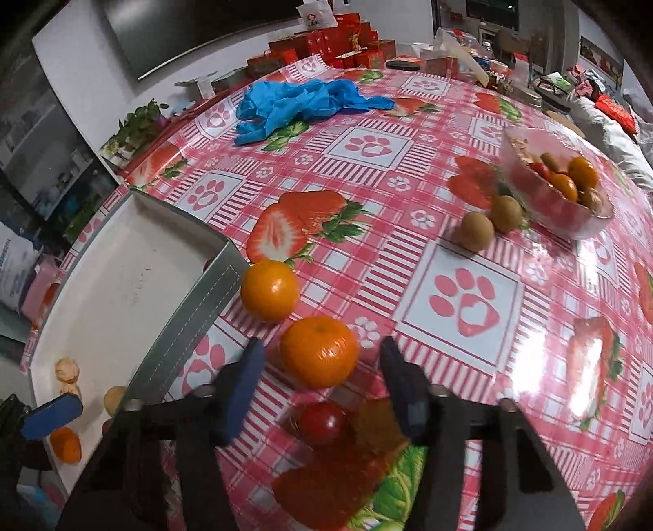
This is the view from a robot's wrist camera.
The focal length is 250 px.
* **camera proximity the tangerine @ 318,349 vs the tray @ 137,275:** the tangerine
* **true width of the tangerine @ 318,349:** 35 millimeters
